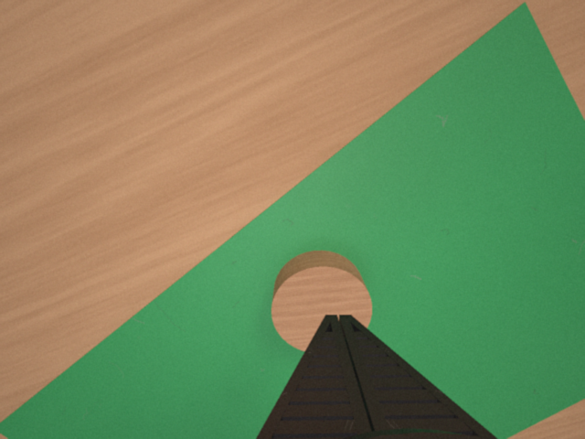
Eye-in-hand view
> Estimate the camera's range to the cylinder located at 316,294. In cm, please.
Approximately 15.6 centimeters.
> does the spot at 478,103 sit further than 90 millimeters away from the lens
Yep.
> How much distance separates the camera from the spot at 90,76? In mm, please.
Approximately 146 millimeters.
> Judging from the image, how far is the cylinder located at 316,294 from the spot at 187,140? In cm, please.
Approximately 10.2 centimeters.
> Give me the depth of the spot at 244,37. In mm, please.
Approximately 141 millimeters.
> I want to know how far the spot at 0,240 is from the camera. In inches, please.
Approximately 6.7 inches.
